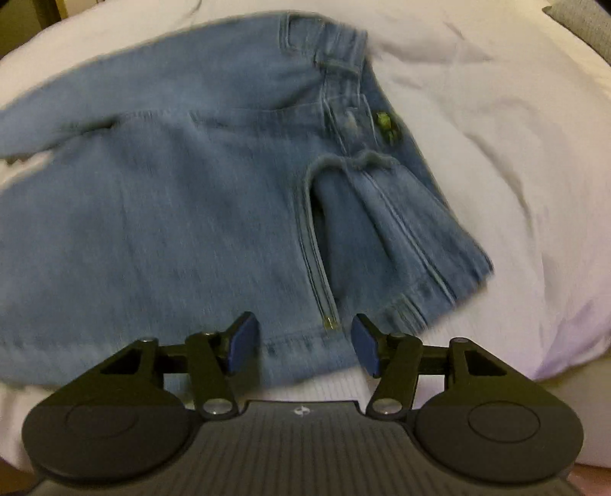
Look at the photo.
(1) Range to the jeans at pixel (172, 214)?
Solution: approx. 179 mm
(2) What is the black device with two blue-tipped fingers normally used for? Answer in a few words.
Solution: gripping and picking up objects
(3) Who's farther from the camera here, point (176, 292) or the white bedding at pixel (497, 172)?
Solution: the white bedding at pixel (497, 172)
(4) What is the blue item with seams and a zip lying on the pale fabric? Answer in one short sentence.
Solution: It is a piece of denim clothing that looks like a pair of jeans.
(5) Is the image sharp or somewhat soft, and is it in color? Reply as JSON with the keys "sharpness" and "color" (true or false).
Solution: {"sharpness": "somewhat soft", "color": true}
